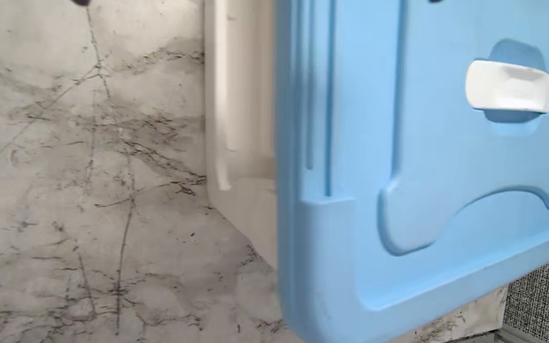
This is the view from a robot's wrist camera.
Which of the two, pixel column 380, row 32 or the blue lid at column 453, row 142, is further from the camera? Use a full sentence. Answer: Given pixel column 380, row 32 and the blue lid at column 453, row 142, the farther one from the lens is the blue lid at column 453, row 142.
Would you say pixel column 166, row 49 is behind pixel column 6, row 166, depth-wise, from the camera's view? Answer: Yes.
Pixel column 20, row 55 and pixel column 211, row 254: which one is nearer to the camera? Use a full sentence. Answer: Of the two, pixel column 20, row 55 and pixel column 211, row 254, the one nearest the camera is pixel column 20, row 55.
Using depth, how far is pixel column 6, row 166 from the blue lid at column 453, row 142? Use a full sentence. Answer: Between pixel column 6, row 166 and the blue lid at column 453, row 142, the distance is 275 mm.
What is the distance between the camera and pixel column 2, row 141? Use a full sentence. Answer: Relative to the camera, pixel column 2, row 141 sits at a depth of 209 mm.
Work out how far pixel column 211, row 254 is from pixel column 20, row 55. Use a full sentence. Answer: Measured in 3D, the distance from pixel column 211, row 254 to pixel column 20, row 55 is 203 mm.
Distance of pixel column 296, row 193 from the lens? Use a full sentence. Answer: The camera sees pixel column 296, row 193 at a depth of 126 mm.
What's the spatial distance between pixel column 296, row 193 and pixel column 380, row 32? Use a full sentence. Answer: Measured in 3D, the distance from pixel column 296, row 193 to pixel column 380, row 32 is 73 mm.
